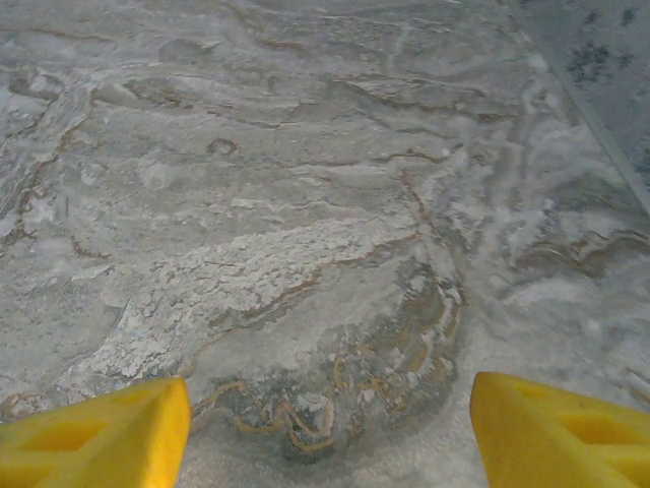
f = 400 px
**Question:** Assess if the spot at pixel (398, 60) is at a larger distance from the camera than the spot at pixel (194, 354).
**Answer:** yes

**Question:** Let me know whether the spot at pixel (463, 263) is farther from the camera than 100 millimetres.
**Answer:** yes

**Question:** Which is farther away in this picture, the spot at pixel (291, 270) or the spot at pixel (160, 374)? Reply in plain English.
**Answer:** The spot at pixel (291, 270) is farther.

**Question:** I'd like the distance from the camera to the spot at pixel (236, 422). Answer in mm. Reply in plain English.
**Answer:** 148 millimetres, roughly.

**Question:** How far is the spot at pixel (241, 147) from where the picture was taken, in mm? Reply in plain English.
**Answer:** Depth: 209 millimetres.

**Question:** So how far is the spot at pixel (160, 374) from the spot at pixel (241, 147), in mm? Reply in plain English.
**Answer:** roughly 117 millimetres

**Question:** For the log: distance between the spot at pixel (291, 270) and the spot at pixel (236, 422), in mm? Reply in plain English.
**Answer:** They're about 66 millimetres apart.

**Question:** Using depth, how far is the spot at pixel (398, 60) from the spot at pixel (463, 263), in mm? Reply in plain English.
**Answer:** Roughly 149 millimetres in a straight line.

